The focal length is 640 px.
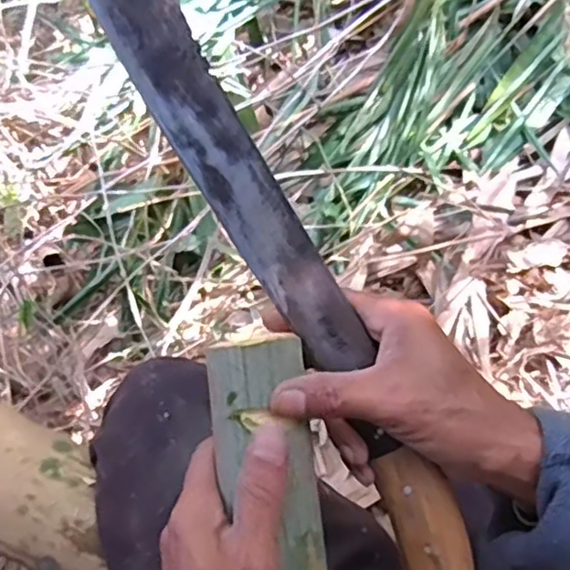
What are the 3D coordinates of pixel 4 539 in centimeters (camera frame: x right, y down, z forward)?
(-21.6, 19.6, 49.6)

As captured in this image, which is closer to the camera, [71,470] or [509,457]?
[509,457]

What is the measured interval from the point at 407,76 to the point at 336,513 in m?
1.039

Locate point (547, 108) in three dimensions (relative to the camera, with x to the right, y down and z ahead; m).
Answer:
(0.514, -0.347, 1.238)

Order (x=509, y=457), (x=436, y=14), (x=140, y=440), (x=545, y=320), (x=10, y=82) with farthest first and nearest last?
(x=10, y=82)
(x=436, y=14)
(x=545, y=320)
(x=140, y=440)
(x=509, y=457)

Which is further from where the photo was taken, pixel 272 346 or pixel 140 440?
pixel 140 440

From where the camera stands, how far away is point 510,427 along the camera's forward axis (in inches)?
11.95

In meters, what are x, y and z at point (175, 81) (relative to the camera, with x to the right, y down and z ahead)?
(-0.058, -0.108, 0.334)

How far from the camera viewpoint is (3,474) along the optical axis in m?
0.497

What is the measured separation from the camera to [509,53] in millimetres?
1348

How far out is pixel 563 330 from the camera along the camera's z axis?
1048 millimetres

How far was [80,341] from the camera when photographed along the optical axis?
1.671 meters

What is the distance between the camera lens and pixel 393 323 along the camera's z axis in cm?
31.6

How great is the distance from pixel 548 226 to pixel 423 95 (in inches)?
13.87

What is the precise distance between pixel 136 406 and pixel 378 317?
249 millimetres

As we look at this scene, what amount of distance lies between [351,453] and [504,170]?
0.970 meters

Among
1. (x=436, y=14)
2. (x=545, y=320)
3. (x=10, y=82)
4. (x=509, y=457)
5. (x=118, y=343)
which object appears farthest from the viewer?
(x=10, y=82)

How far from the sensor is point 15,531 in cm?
49.4

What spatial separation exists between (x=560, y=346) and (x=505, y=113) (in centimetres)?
49.7

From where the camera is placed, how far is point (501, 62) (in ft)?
4.467

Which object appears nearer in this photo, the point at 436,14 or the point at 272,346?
the point at 272,346

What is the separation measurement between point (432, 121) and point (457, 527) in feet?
3.529

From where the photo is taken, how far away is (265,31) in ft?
5.767
